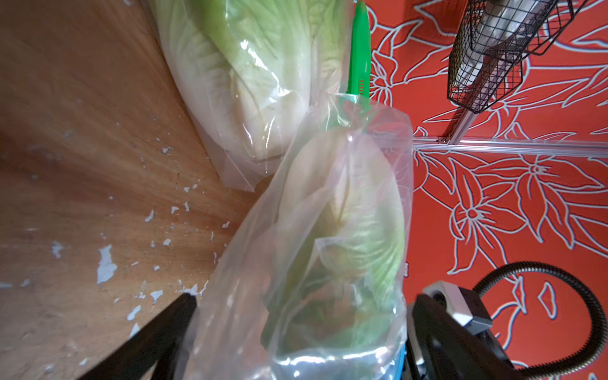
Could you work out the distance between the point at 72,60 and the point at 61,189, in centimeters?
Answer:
approximately 5.8 cm
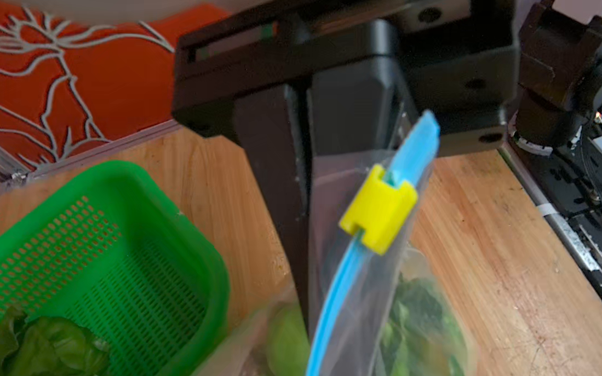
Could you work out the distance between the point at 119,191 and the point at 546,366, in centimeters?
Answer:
approximately 46.1 cm
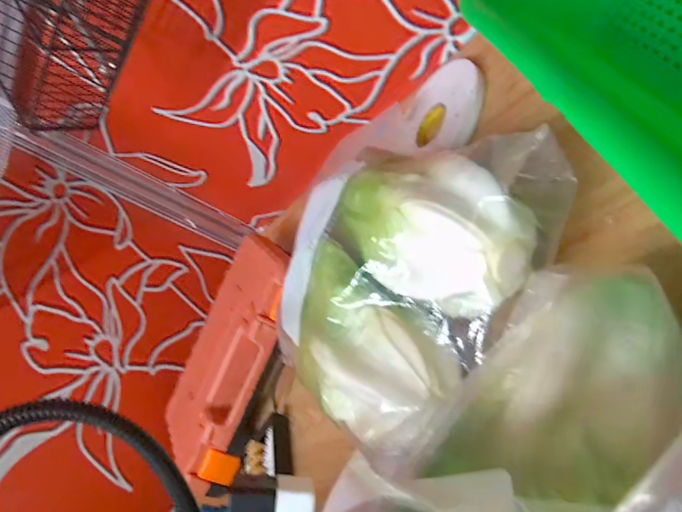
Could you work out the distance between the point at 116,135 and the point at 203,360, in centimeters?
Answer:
approximately 33.8 cm
